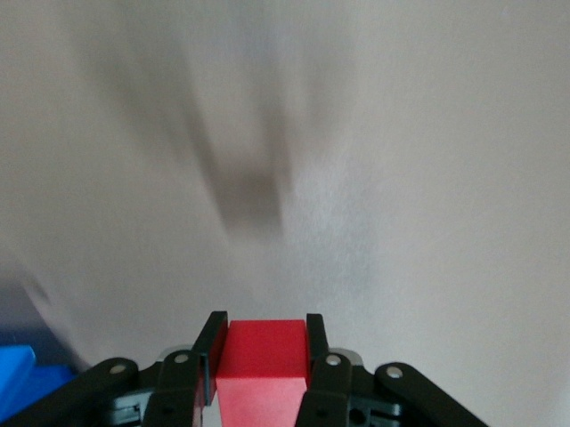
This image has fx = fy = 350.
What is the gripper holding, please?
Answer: A red block
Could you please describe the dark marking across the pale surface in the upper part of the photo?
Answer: A soft, blurry, branching shadow
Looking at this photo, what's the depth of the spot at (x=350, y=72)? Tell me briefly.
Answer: Approximately 0.173 m.
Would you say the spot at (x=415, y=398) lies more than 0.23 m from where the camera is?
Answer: No
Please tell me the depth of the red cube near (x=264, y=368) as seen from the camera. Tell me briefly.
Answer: Depth: 0.126 m.
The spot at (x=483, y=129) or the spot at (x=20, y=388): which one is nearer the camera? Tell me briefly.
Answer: The spot at (x=483, y=129), it seems.
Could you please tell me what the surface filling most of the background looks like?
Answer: A plain, pale grey surface
